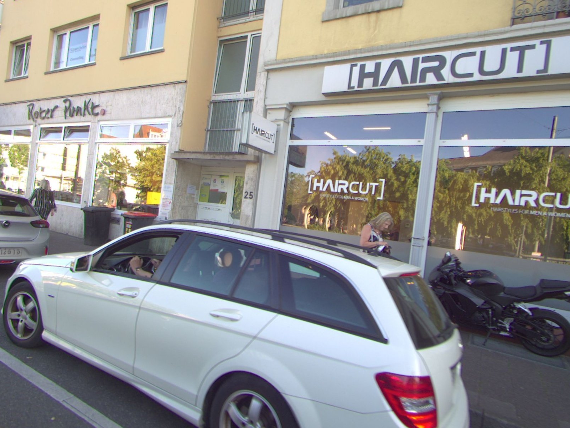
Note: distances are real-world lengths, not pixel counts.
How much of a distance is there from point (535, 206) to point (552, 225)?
499 cm

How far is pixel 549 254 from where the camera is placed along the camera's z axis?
9.08m

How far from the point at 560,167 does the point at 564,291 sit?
6.45 meters

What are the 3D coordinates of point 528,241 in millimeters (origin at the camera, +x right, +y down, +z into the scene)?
(6507, 710, 9329)

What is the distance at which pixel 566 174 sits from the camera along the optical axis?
907 cm

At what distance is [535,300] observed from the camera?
181 inches

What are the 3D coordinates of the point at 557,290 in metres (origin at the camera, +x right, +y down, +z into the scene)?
(3.40, 0.91, 4.35)

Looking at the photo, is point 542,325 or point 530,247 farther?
point 530,247

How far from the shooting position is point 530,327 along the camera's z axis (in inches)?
180

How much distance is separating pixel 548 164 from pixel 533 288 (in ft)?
20.4

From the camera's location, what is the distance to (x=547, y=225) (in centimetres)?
917

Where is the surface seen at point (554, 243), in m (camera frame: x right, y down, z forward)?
(6.98, 0.73, 9.06)

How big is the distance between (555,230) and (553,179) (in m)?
1.25

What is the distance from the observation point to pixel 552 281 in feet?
14.8

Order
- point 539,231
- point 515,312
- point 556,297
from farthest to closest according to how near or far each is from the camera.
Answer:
point 539,231, point 515,312, point 556,297

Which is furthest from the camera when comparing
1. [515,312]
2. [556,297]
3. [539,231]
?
[539,231]

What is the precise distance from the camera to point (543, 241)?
9164mm

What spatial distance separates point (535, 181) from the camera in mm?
9376

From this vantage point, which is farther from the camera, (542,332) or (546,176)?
(546,176)

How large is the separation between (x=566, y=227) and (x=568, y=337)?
5798mm

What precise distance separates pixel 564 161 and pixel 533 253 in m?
2.35

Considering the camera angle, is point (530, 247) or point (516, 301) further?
point (530, 247)

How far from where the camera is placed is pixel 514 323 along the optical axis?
15.3 feet
